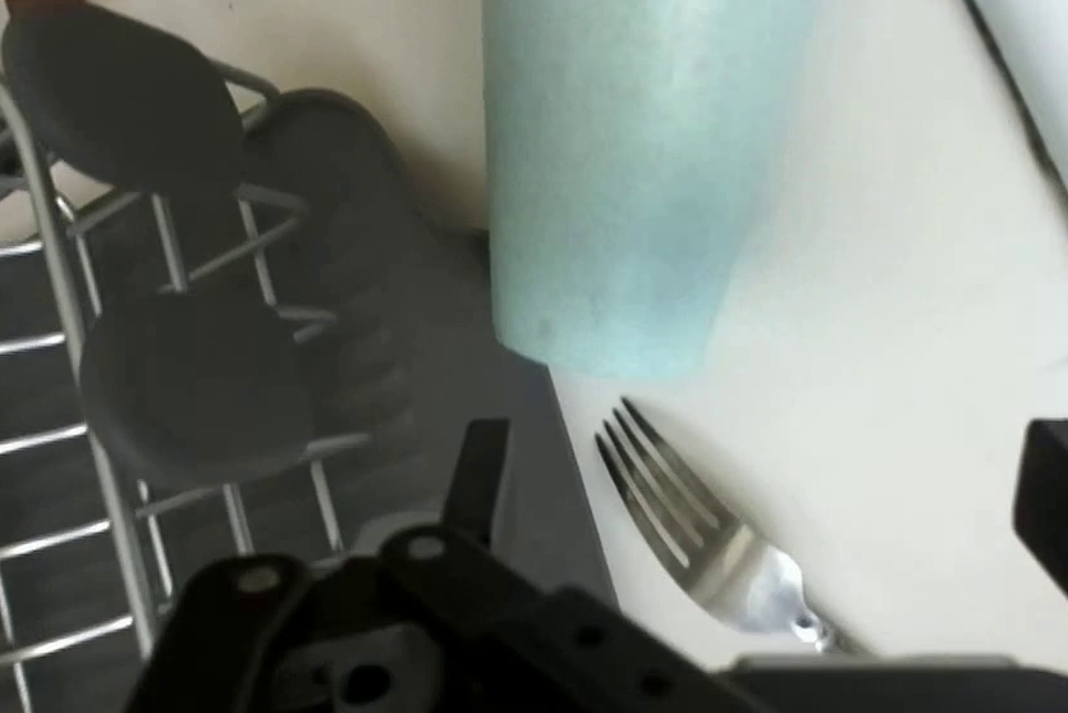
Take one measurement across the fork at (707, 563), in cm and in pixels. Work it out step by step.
Physical span: about 2.5 cm
Edges: (683, 588), (746, 523)
Span in the image = sqrt((746 - 683)^2 + (588 - 523)^2) = 91 px
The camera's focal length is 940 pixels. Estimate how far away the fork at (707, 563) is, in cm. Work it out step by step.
Distance = focal length * physical span / span in the image = 940 * 2.5 / 91 = 25.8 cm
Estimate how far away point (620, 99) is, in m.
0.192
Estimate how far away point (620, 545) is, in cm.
26.6
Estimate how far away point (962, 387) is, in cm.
22.8
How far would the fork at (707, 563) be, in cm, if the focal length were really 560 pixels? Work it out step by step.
Distance = focal length * physical span / span in the image = 560 * 2.5 / 91 = 15.4 cm
